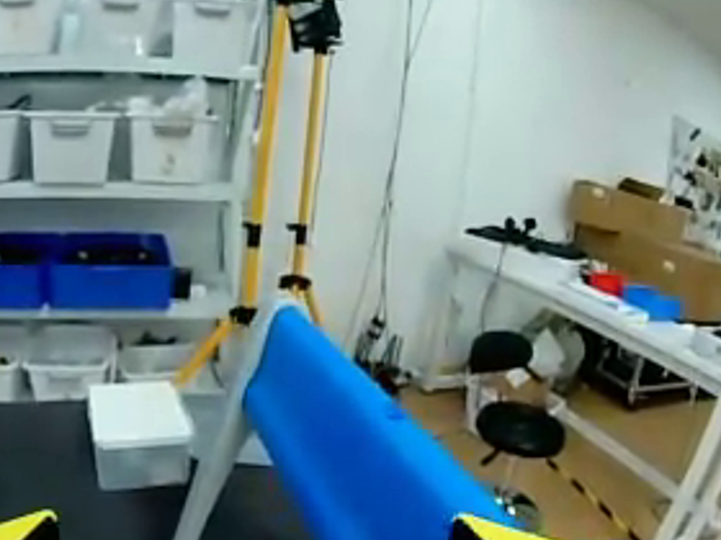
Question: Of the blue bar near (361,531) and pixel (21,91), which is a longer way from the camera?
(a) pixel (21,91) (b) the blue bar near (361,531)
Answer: a

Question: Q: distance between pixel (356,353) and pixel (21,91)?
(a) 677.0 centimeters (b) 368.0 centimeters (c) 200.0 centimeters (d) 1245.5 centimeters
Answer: c

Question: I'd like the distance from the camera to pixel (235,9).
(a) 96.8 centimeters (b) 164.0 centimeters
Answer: b

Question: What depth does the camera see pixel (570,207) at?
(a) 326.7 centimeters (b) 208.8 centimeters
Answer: a

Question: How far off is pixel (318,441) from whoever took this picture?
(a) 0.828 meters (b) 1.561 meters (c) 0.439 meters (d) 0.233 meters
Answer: d

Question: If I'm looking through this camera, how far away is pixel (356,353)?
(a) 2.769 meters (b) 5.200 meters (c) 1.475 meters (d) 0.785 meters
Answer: a

